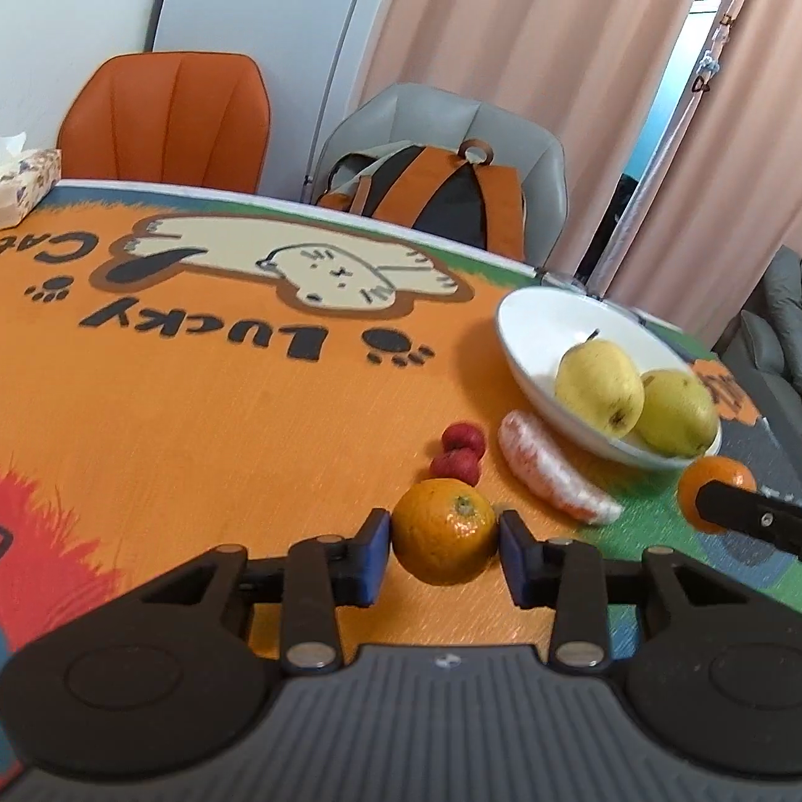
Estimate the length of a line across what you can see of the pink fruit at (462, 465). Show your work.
Real size ≈ 2.5 cm
Opposite edges: (433, 459), (480, 469)
Size in pixels = √((480 − 433)² + (469 − 459)²) = 48 px
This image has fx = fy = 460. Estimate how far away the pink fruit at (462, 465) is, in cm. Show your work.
Depth = focal length × real size / size in pixels = 460 × 2.5 / 48 = 24.0 cm
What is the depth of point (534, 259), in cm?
78.8
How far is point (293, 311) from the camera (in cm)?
32.2
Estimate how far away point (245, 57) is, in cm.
71.0
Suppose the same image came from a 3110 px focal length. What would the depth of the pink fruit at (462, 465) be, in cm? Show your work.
Depth = focal length × real size / size in pixels = 3110 × 2.5 / 48 = 162.0 cm
